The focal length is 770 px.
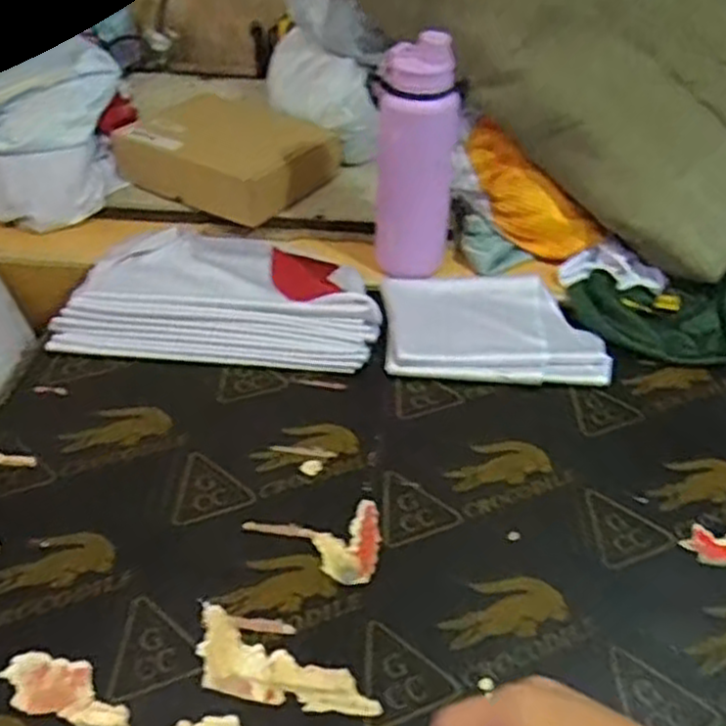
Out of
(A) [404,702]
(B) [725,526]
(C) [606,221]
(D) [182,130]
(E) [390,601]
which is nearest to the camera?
(A) [404,702]

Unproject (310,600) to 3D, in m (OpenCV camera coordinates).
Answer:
(-0.045, 0.202, 0.656)

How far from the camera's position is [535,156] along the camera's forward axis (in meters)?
1.00

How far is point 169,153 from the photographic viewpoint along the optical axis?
107.5 centimetres

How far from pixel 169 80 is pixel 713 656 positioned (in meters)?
1.31

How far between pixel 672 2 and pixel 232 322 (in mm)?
633

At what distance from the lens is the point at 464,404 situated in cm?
84.8

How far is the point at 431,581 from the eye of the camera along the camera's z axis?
0.68 m

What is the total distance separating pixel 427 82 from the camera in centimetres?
85.0

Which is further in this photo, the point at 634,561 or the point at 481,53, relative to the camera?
the point at 481,53

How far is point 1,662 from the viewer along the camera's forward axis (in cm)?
60.8

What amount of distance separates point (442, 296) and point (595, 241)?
0.23 meters

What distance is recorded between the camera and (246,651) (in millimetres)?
618

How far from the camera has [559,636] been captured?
63.7cm

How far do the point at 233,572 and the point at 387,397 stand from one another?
0.27 metres

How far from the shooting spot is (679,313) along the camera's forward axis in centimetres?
96.5

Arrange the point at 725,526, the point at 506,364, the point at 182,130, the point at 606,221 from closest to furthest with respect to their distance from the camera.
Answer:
the point at 725,526
the point at 506,364
the point at 606,221
the point at 182,130

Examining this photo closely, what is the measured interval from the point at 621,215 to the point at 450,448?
40.3 centimetres

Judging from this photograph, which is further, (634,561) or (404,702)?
(634,561)

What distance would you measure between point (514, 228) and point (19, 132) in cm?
69.1

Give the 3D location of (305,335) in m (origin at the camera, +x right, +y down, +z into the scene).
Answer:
(-0.065, -0.032, 0.879)

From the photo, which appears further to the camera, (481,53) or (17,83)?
(17,83)

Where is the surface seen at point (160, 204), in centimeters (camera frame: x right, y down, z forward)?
(-28.9, -22.7, 110.1)
